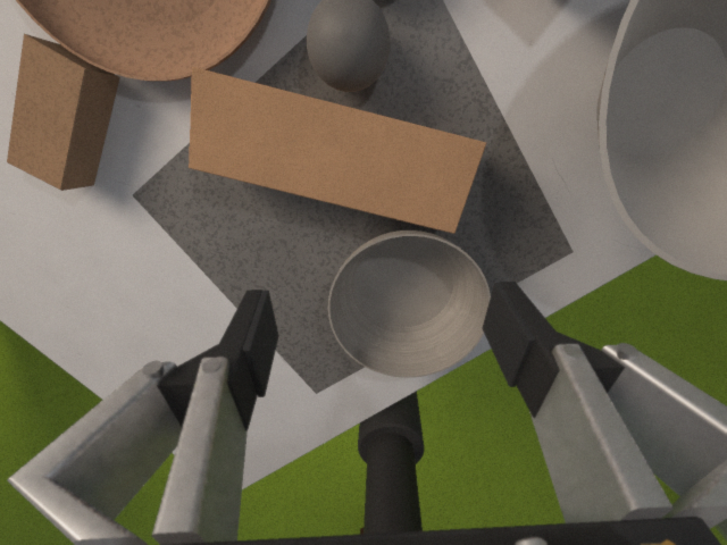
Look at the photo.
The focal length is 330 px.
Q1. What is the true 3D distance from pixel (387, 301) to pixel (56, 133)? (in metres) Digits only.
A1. 0.35

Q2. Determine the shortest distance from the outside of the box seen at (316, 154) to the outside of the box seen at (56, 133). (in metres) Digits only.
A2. 0.10

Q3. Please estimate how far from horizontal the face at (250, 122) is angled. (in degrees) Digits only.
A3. 0

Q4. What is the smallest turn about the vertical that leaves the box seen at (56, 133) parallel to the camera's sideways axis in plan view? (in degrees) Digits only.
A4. 60

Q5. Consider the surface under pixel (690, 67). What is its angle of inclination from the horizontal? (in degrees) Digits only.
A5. 0

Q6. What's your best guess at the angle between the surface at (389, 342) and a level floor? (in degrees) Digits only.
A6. 68

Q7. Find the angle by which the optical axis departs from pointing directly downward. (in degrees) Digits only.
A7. 22

